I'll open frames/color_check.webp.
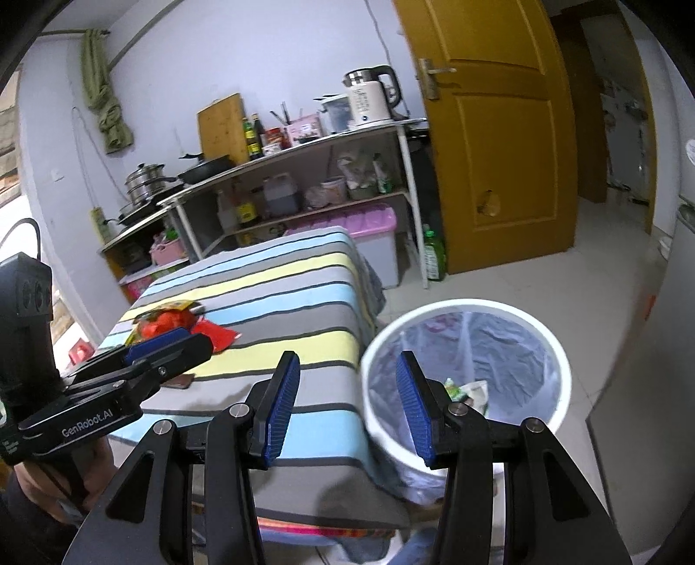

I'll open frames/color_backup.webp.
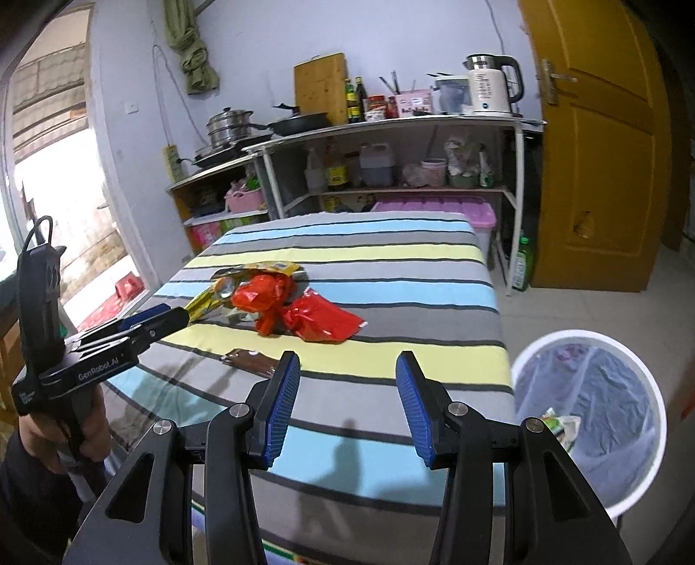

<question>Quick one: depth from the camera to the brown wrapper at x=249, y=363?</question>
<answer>24.9cm</answer>
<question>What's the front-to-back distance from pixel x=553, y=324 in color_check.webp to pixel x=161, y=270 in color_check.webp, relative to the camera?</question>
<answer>42.8cm</answer>
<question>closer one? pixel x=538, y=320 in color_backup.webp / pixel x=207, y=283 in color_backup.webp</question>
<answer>pixel x=207, y=283 in color_backup.webp</answer>
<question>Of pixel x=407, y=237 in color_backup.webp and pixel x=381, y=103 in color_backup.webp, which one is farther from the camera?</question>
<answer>pixel x=381, y=103 in color_backup.webp</answer>
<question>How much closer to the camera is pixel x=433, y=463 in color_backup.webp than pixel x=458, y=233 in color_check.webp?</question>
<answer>103.2cm</answer>
